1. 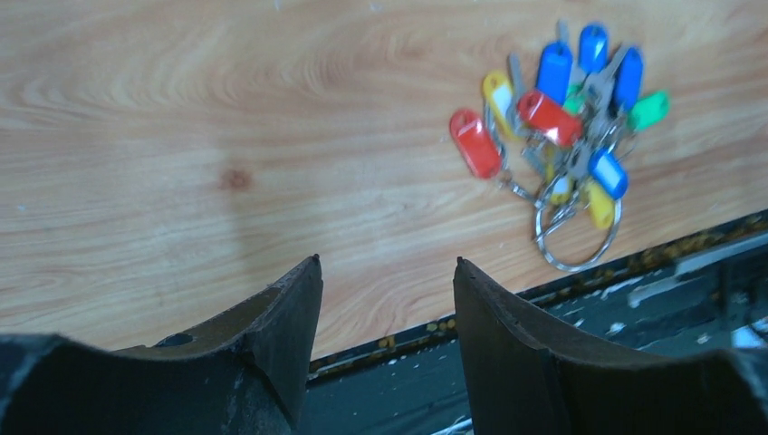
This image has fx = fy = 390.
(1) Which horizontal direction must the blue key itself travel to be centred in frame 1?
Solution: left
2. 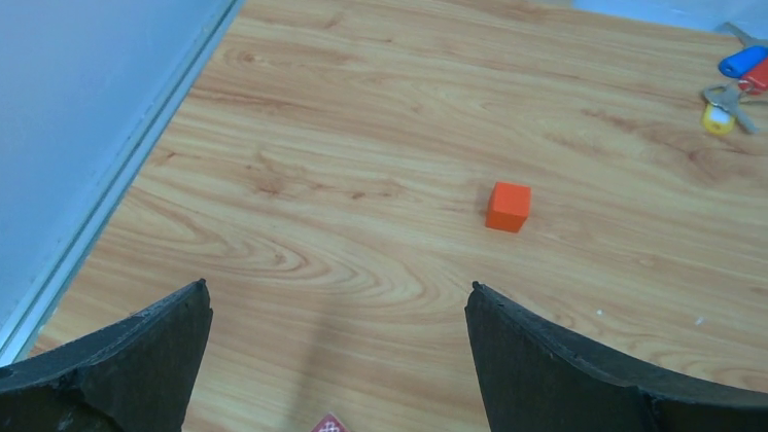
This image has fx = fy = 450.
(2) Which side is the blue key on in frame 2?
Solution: right
